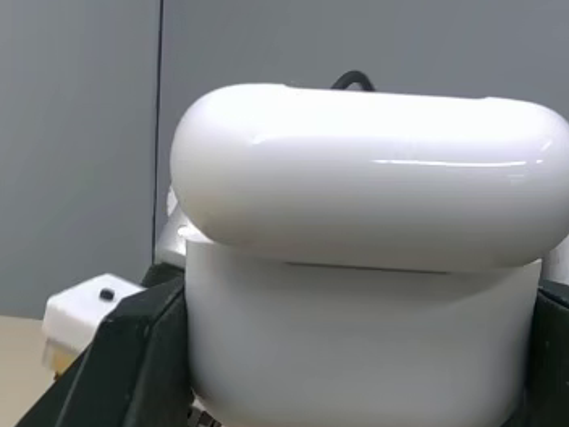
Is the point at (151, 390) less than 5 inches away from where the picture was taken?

Yes.

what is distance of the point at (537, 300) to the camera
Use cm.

Somewhere near 8.9 centimeters.

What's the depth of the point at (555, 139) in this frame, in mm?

Depth: 75 millimeters.

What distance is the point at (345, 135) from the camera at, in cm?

I'd say 7.5 centimeters.

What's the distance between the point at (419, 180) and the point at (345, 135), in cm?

Roughly 1.0 centimeters.

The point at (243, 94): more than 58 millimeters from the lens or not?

Yes.

